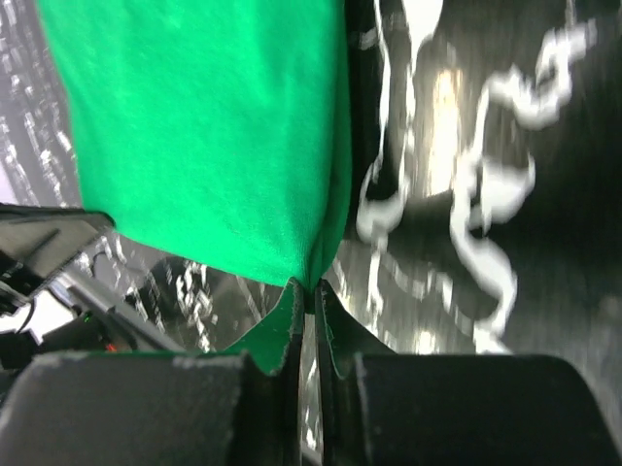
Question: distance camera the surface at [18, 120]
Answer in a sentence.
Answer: The camera is 17.1 inches from the surface at [18, 120].

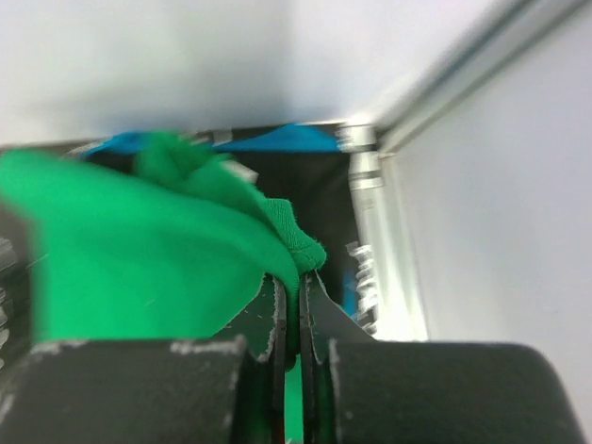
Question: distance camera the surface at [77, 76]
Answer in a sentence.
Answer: The camera is 9.4 inches from the surface at [77, 76].

